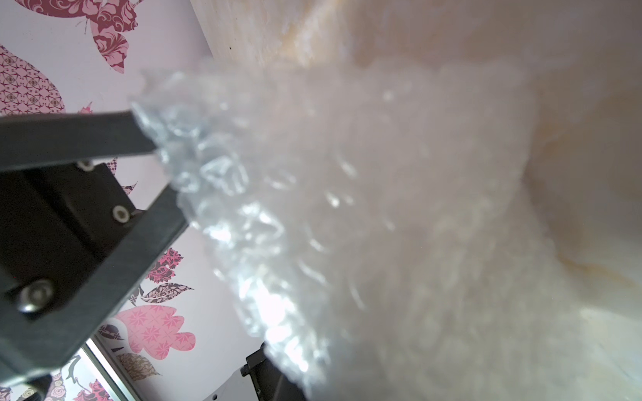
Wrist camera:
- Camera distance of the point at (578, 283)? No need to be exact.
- 0.09 m
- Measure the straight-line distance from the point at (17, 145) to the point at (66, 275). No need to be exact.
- 0.04 m
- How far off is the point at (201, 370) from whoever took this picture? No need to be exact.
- 0.64 m
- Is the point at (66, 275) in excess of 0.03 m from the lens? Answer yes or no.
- yes
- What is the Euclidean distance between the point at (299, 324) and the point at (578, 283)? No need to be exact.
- 0.10 m
